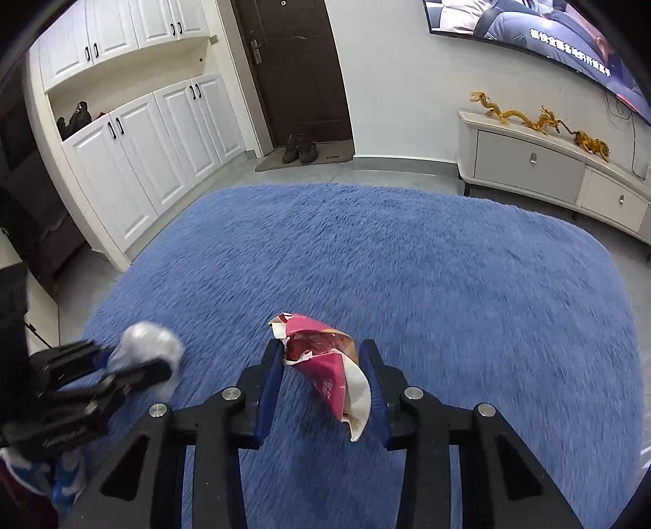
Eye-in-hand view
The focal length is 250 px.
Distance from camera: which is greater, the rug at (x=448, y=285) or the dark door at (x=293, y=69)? dark door
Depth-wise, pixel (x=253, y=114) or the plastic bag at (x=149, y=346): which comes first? plastic bag at (x=149, y=346)
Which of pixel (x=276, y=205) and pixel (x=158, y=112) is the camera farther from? pixel (x=158, y=112)
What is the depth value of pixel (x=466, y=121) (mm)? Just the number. 732
